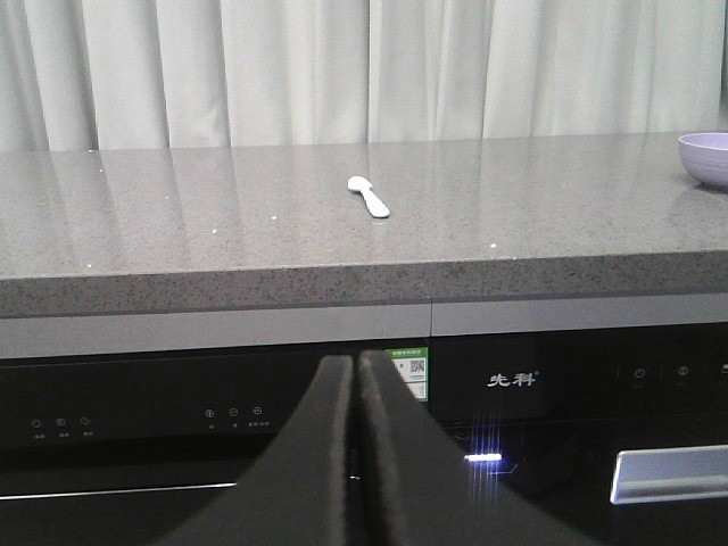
Tell me the distance between the camera and point (145,462). Answer in centimeters. Leave out the unit.
=> 60.9
How far is point (670,312) from where the picture was taken? Answer in centimeters. Leave out the unit.
=> 57.5
At what distance from the camera does point (685,331) appear? Answer in centimeters. Leave out the unit.
=> 58.6
How far back from the lens is point (477,511)? Answer in centimeters. Leave out the unit.
=> 6.6
